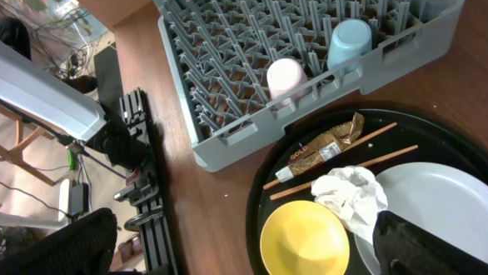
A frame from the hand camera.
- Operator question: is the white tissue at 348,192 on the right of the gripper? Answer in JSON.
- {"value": true}
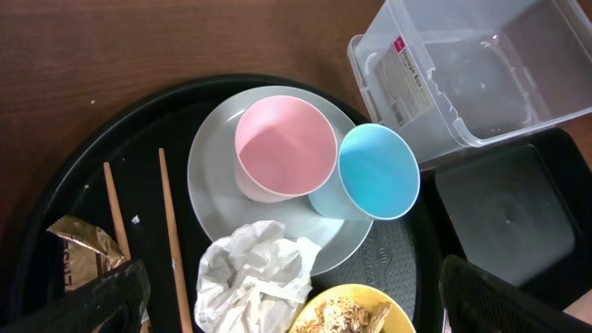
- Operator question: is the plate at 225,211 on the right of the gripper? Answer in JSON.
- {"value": false}
